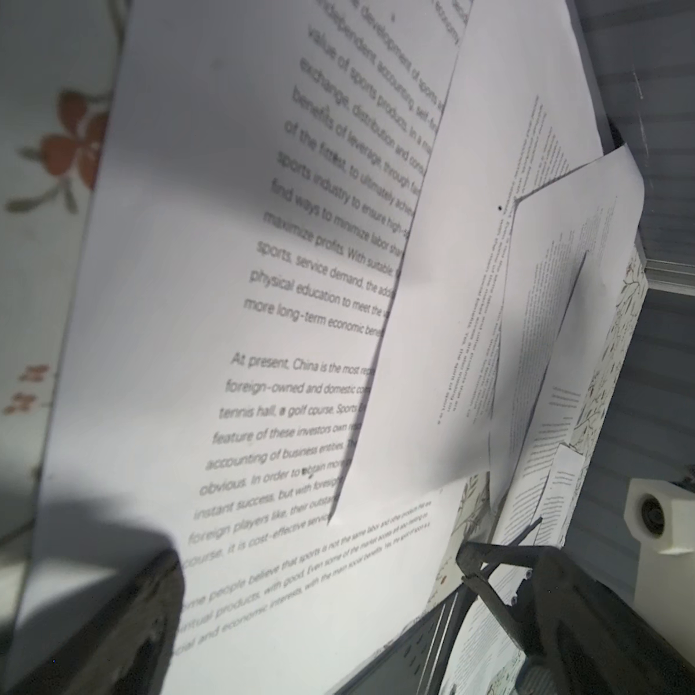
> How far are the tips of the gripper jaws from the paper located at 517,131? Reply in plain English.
The distance separating the paper located at 517,131 from the fingertips is 16.9 cm.
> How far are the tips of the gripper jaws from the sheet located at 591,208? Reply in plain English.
The distance separating the sheet located at 591,208 from the fingertips is 28.4 cm.
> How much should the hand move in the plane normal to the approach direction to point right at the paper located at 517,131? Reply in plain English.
To center the paper located at 517,131 on the tool axis, the gripper moves 7.0 cm right and 9.0 cm up.
